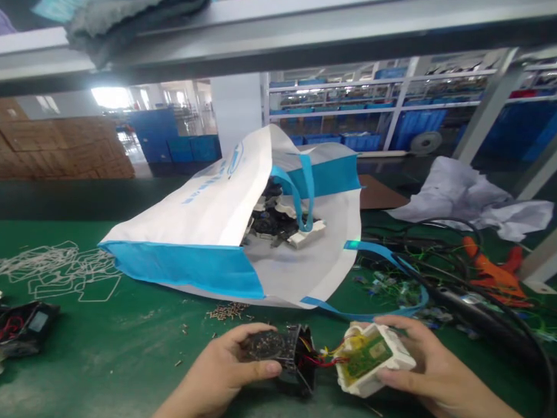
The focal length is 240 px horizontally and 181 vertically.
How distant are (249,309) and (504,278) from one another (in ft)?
1.391

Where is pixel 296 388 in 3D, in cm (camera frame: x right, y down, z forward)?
(2.1, 25.6, 23.6)

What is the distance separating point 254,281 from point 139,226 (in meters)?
0.259

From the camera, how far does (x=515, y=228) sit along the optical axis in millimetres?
617

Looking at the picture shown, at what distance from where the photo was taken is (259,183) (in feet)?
1.046

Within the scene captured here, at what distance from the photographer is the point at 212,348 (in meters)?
0.223

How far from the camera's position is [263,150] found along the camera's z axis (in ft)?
1.170

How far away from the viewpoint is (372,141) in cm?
533.5

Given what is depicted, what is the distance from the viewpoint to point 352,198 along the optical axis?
53.1cm

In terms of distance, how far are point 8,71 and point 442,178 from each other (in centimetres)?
86.4

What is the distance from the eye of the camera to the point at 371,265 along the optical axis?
1.556 ft

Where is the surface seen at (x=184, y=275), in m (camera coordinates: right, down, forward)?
(-0.142, 0.132, 0.338)

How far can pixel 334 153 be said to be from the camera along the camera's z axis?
52.0 centimetres

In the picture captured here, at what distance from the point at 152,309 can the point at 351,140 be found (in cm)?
539.7

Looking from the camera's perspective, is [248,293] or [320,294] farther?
[320,294]

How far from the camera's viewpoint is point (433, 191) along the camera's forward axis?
64.9cm

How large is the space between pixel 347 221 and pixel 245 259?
1.070 ft

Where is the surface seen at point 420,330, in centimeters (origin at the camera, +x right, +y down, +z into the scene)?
(14.3, 16.6, 25.3)

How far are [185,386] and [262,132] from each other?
0.403m
